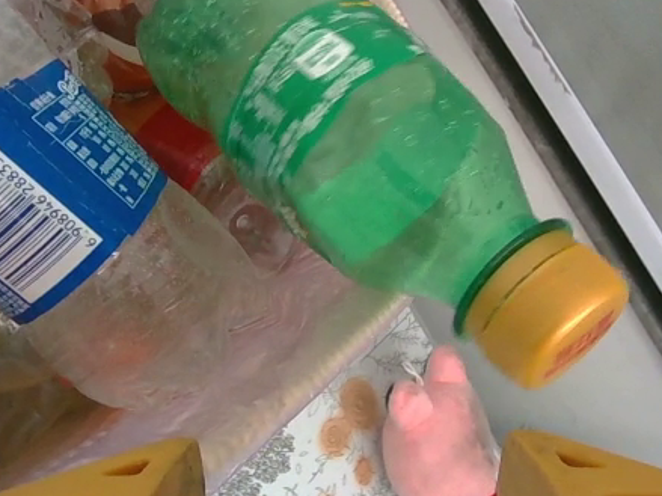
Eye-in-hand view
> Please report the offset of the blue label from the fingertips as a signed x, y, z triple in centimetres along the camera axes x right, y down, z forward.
(-7.2, -4.3, 3.5)
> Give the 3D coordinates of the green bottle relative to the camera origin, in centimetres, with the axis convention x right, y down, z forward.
(0.2, -2.2, 12.6)
